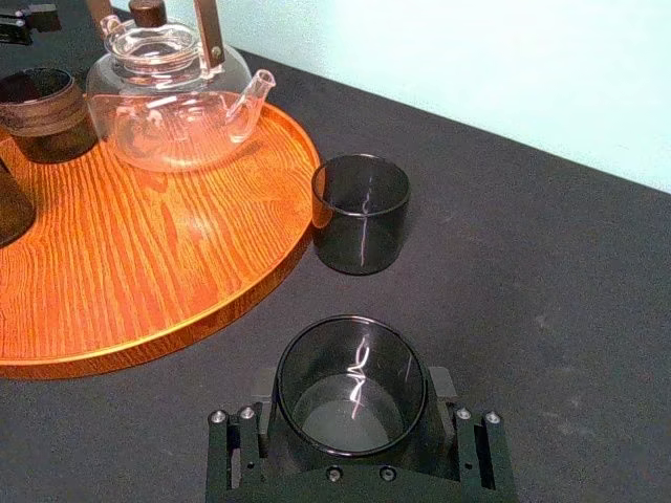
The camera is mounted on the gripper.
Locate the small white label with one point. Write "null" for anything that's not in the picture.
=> null
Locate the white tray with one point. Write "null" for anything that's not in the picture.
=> null
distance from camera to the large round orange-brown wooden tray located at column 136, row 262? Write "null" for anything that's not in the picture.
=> ~29.4 centimetres
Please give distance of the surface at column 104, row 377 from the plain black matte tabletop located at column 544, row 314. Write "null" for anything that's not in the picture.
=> ~27.6 centimetres
